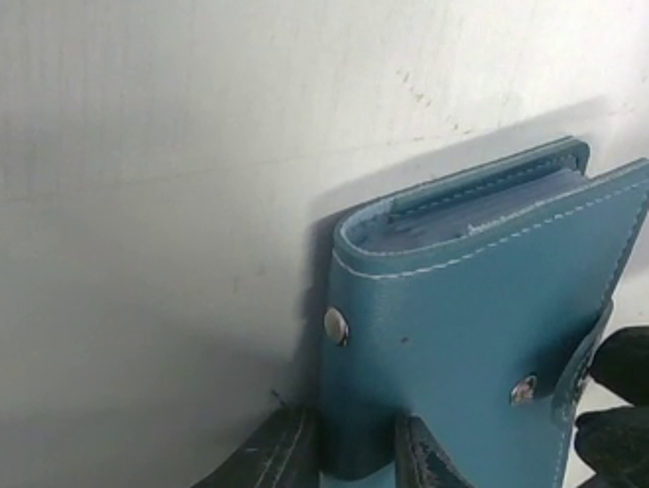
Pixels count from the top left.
<question>quick check: point 103,89 or point 256,325 closer to cam?</question>
<answer>point 103,89</answer>
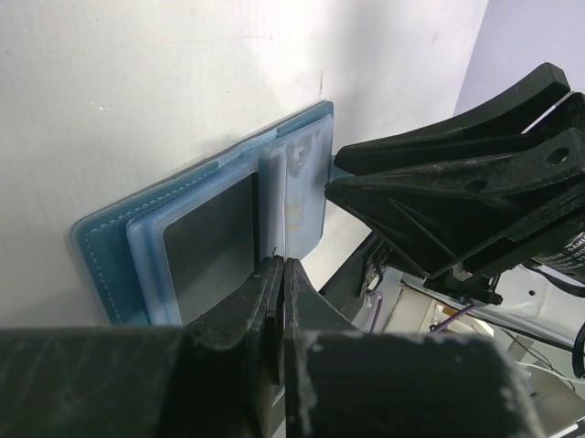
<question>quick check: point 143,76 or point 250,96 closer to cam?</question>
<answer>point 143,76</answer>
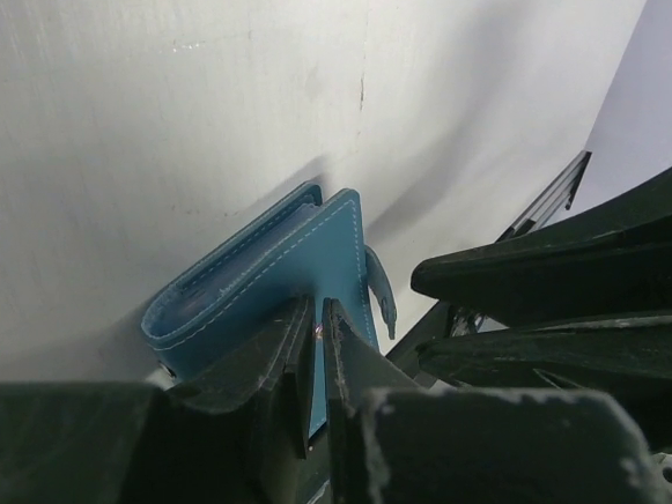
<question>quick check: point 571,86 or point 100,103 closer to cam?</question>
<answer>point 100,103</answer>
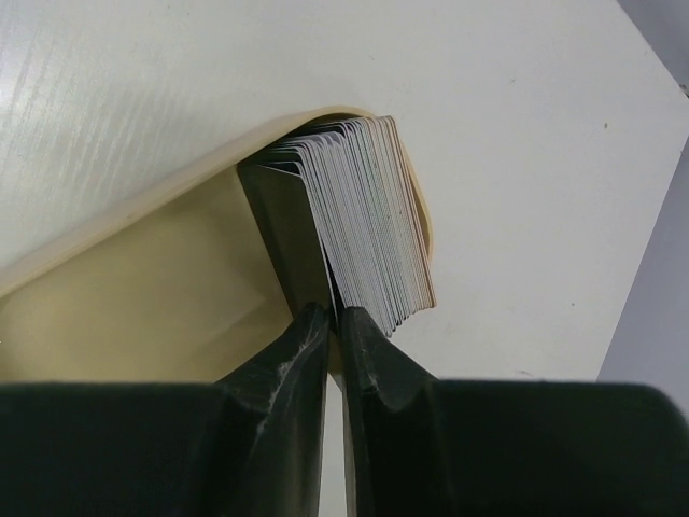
<question>quick check: point 655,121 or point 296,183 closer to cam?</question>
<answer>point 296,183</answer>
